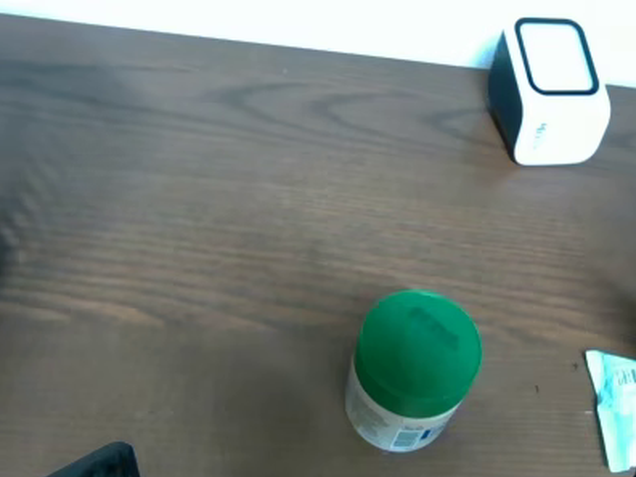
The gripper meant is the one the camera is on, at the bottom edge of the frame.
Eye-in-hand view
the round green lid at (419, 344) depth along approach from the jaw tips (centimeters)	16
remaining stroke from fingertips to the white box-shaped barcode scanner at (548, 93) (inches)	16
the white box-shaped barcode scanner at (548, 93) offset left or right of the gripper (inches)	right: 6
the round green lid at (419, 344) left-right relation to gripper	right
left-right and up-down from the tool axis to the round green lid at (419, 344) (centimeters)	right: 2, then down: 7
